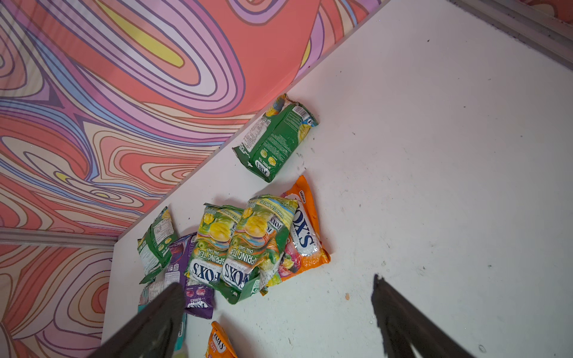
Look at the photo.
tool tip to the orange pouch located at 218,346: 33 cm
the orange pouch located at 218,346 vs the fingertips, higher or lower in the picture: lower
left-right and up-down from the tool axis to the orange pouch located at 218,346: left by 10 cm, down by 29 cm
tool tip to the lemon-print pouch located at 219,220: 34 cm
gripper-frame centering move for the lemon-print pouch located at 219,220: left by 12 cm, down by 17 cm
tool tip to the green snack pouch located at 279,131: 32 cm
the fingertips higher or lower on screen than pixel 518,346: higher
